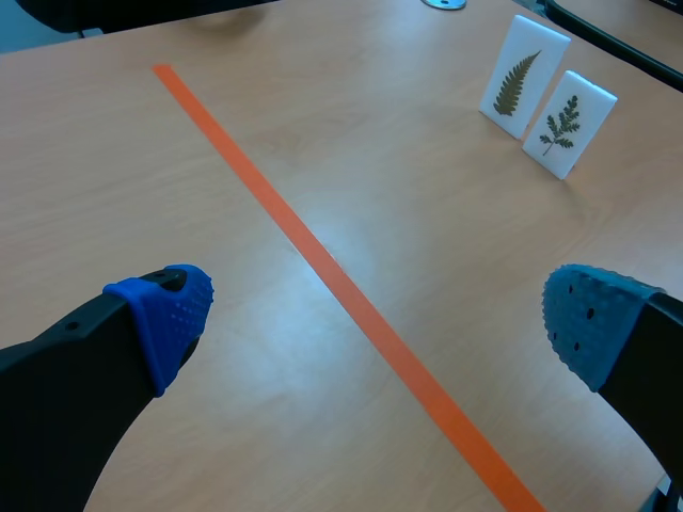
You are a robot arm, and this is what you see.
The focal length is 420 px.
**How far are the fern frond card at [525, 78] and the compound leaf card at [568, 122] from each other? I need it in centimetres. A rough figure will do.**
7

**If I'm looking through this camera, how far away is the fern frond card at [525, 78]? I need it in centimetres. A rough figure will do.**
42

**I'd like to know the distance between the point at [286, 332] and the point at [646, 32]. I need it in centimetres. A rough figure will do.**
77

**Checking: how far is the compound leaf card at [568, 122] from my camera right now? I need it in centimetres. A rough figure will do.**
39

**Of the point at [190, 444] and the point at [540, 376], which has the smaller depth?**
point at [190, 444]

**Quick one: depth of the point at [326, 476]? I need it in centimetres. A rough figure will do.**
25

